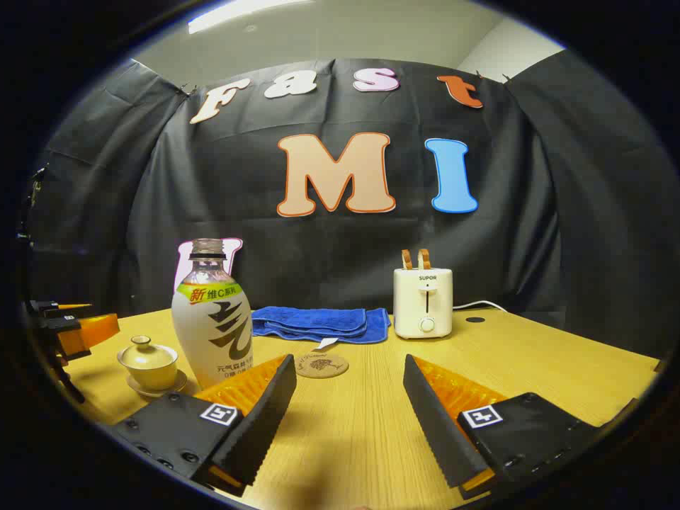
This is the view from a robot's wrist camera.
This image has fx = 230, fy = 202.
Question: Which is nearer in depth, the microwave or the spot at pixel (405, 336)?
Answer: Microwave not visible.

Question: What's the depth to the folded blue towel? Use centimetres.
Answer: 57.6 cm.

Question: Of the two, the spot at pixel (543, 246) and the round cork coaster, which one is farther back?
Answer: The spot at pixel (543, 246).

